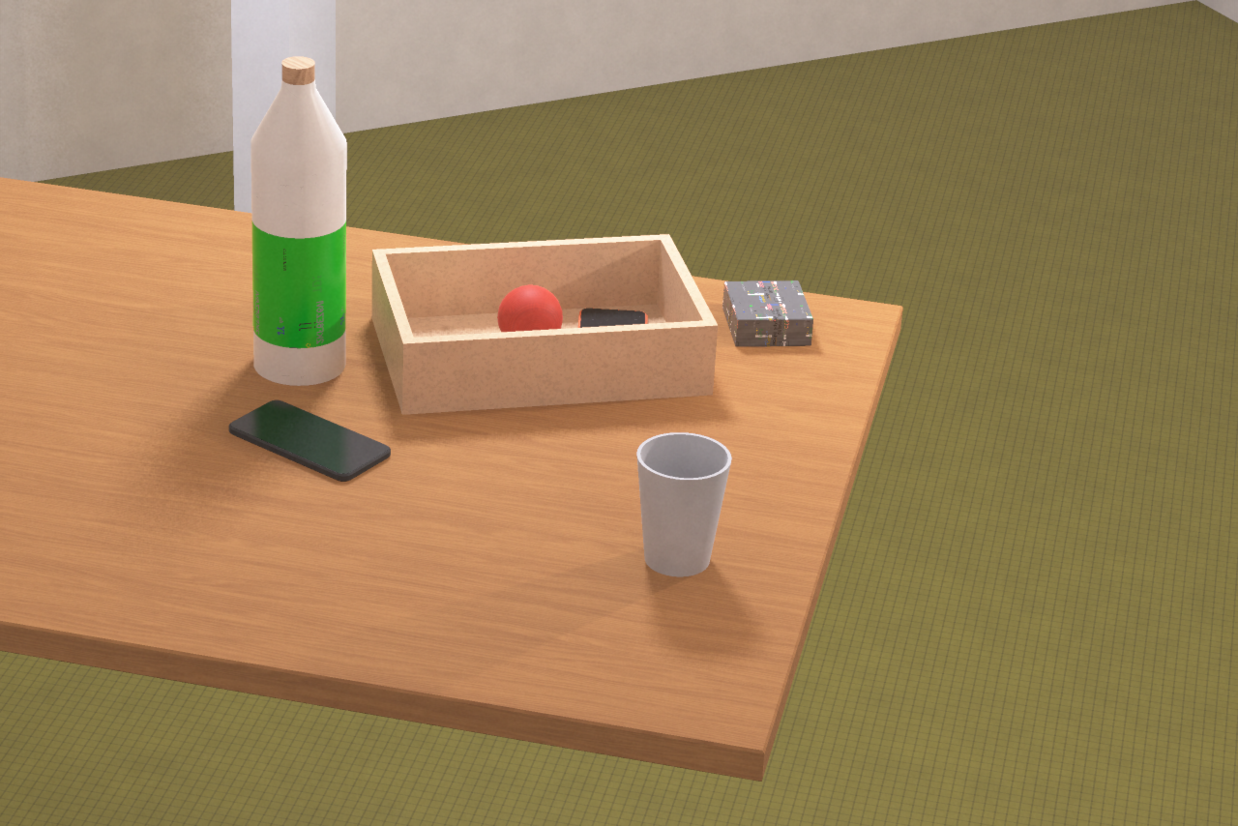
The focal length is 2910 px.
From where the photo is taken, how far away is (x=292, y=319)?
2.73 meters

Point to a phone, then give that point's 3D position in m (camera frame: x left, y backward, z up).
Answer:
(309, 440), at (0.282, -2.654, -0.025)

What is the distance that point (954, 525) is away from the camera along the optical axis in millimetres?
4257

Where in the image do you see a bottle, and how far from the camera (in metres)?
[299, 234], 2.684 metres

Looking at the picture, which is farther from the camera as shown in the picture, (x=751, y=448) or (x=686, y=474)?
(x=751, y=448)

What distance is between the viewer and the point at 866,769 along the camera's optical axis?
3715 mm

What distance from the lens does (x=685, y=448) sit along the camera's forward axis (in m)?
2.51

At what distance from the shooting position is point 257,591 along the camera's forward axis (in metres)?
2.44

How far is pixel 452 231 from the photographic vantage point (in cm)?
504.2

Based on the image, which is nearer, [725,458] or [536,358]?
[725,458]

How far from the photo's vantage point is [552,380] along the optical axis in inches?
107.82

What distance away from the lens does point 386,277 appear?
2803 mm

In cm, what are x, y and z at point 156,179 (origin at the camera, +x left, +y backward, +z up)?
(82.3, -517.0, 41.5)

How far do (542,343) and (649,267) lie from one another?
0.24 m

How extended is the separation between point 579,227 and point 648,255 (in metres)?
2.18

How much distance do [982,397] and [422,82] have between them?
1374mm

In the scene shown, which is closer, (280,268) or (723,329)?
(280,268)

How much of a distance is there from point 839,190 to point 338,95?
0.94m

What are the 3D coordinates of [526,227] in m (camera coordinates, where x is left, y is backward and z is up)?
(0.161, -5.070, 0.323)
